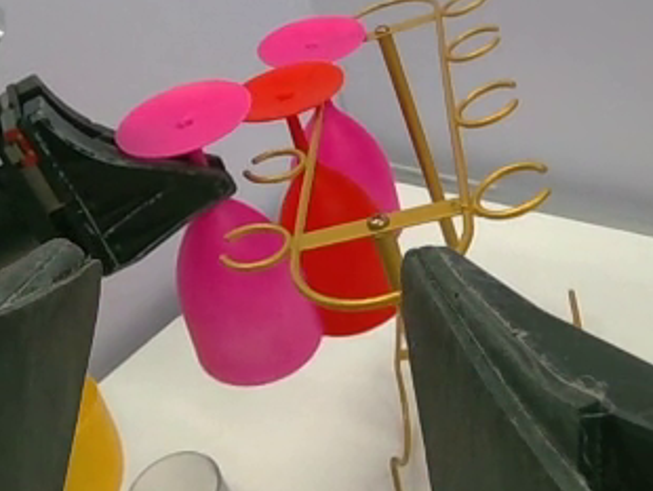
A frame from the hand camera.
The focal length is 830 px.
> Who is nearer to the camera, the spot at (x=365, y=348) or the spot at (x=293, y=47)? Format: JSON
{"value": "spot at (x=293, y=47)"}
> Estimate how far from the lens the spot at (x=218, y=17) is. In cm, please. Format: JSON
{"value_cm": 89.4}
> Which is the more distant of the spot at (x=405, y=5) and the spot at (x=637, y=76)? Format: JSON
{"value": "spot at (x=405, y=5)"}
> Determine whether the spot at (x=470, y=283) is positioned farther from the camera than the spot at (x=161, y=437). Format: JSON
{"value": false}
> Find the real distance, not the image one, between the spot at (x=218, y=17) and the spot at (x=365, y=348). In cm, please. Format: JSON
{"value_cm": 39.2}
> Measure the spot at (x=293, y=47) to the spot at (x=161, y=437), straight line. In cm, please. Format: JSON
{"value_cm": 40.8}
